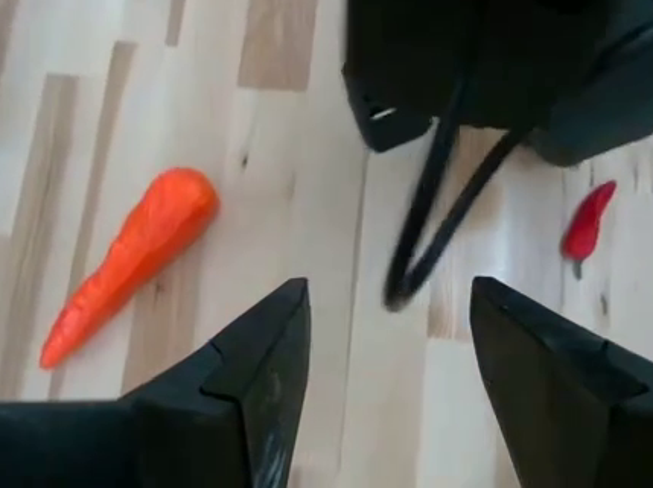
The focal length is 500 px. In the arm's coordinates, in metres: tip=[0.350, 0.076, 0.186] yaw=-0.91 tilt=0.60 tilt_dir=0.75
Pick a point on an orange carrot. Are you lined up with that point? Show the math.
Orange carrot: at (171, 216)
Spot straight below the gripper: (380, 326)
Error right in the image: about -0.115 m
Error up in the image: about 0.058 m
Image right, in the arm's axes = (cos(yaw), sin(yaw)) = (cos(-0.91), sin(-0.91)) = (0.614, -0.790)
Image up, in the arm's axes = (-sin(yaw), cos(yaw)) = (0.790, 0.614)
Move = error right * image right + error up * image up = -0.115 * (0.614, -0.790) + 0.058 * (0.790, 0.614) = (-0.025, 0.126) m
New position = tip + move = (0.350, 0.076) + (-0.025, 0.126) = (0.325, 0.202) m
Length of the move = sqrt((-0.025)^2 + 0.126^2) = 0.128 m
Lined up (within 0.02 m)? 0.128 >= 0.02, so no
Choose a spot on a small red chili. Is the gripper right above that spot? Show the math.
Small red chili: at (579, 242)
Spot straight below the gripper: (380, 326)
Error right in the image: about 0.115 m
Error up in the image: about 0.047 m
Image right, in the arm's axes = (cos(yaw), sin(yaw)) = (cos(-0.91), sin(-0.91)) = (0.614, -0.790)
Image up, in the arm's axes = (-sin(yaw), cos(yaw)) = (0.790, 0.614)
Move = error right * image right + error up * image up = 0.115 * (0.614, -0.790) + 0.047 * (0.790, 0.614) = (0.108, -0.062) m
New position = tip + move = (0.350, 0.076) + (0.108, -0.062) = (0.458, 0.014) m
Length of the move = sqrt(0.108^2 + (-0.062)^2) = 0.125 m
Lined up (within 0.02 m)? 0.125 >= 0.02, so no
